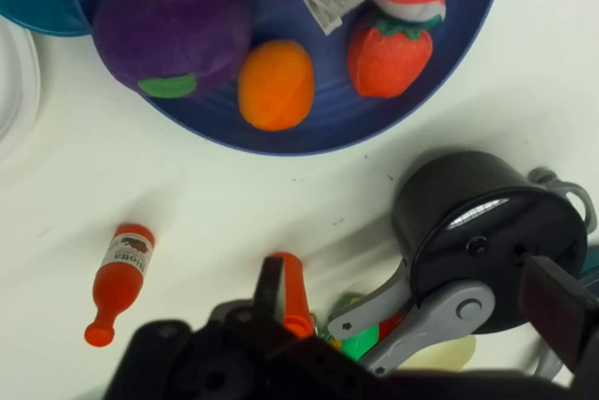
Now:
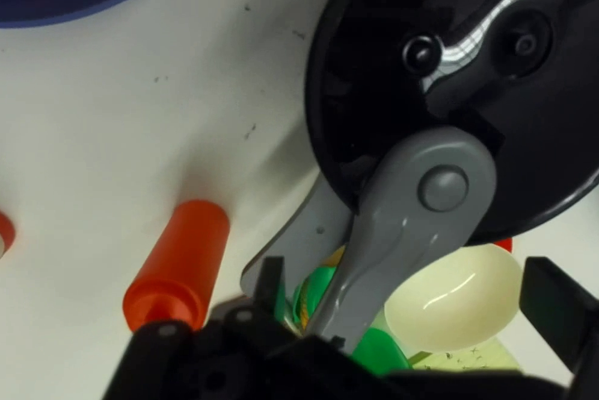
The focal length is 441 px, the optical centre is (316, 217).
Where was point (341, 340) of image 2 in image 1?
[383, 369]
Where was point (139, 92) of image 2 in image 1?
[281, 184]
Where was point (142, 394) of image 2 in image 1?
on the gripper
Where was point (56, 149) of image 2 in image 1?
[210, 202]
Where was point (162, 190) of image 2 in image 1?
[267, 242]
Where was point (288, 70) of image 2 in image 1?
[375, 194]
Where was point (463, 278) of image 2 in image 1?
hidden
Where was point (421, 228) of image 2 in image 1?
[451, 324]
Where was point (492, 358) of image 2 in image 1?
hidden
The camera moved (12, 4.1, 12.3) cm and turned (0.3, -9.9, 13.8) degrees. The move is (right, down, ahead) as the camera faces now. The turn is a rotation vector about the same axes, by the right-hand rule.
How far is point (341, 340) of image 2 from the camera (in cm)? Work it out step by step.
In image 1: (383, 369)
Lens distortion: small
Corrected for the turn = (383, 369) rotated by (-0.3, 9.9, -13.8) degrees = (501, 348)
Shift in x = 501 - 341 = 160 px
Pixels from centre = 501 - 316 = 185 px
Depth = (focal length * move right - pixels from centre * move ahead) / shift = (441 * 12 - 185 * 12.3) / 160 = (5292 - 2275.5) / 160 = 3016.5 / 160 = 18.9 cm
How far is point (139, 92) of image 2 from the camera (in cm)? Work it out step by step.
In image 1: (281, 184)
Lens distortion: small
Corrected for the turn = (281, 184) rotated by (-0.3, 9.9, -13.8) degrees = (350, 186)
Shift in x = 350 - 139 = 211 px
Pixels from centre = 350 - 316 = 34 px
Depth = (focal length * move right - pixels from centre * move ahead) / shift = (441 * 12 - 34 * 12.3) / 211 = (5292 - 418.2) / 211 = 4873.8 / 211 = 23.1 cm
